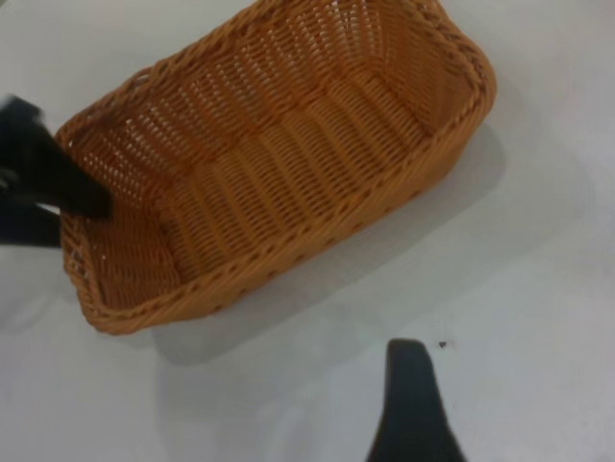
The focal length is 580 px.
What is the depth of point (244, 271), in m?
0.324
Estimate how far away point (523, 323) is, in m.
0.357
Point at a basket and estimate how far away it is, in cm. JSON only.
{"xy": [279, 164], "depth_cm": 45.2}
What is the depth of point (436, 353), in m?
0.365
